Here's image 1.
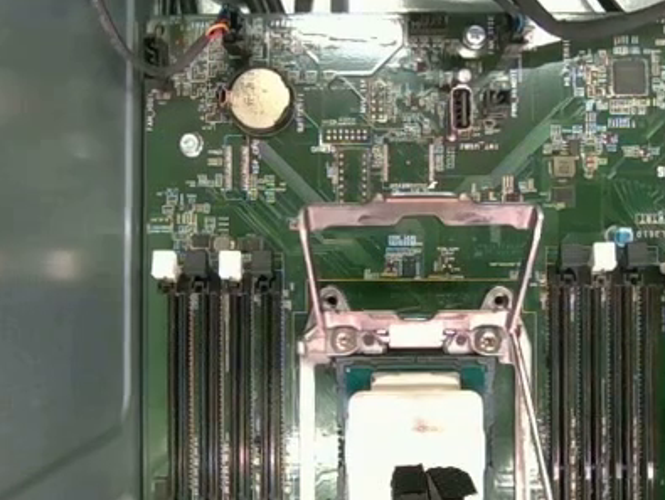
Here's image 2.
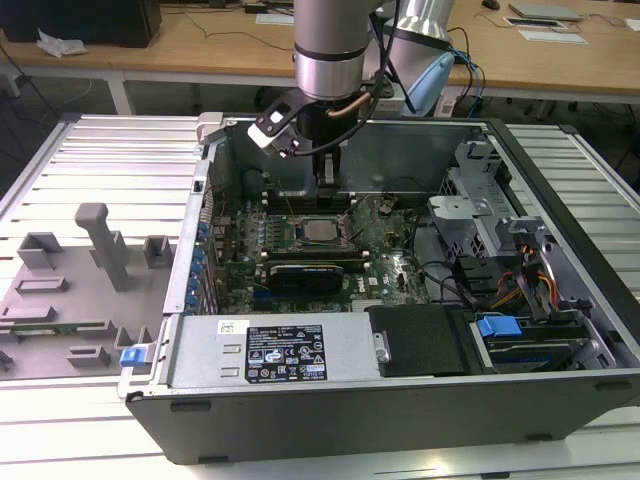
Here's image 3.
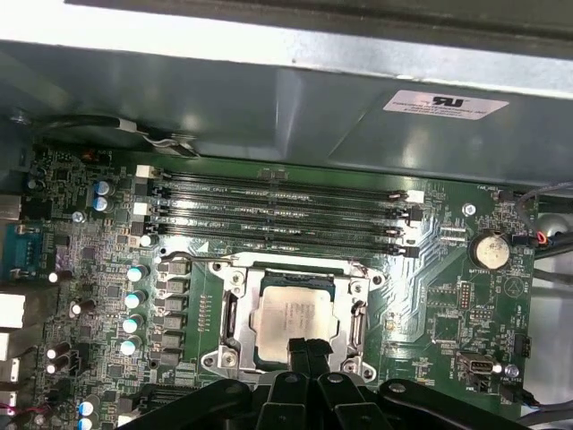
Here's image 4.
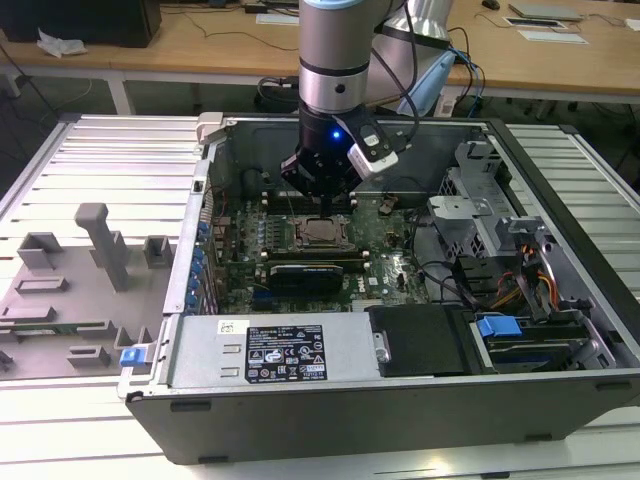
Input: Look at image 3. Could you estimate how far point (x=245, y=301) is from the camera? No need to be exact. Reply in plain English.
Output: I'd say 8 in.
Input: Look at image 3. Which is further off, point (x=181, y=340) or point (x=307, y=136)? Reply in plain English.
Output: It's point (x=181, y=340).
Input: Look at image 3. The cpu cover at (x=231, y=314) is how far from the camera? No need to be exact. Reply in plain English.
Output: Estimated at 8 in.
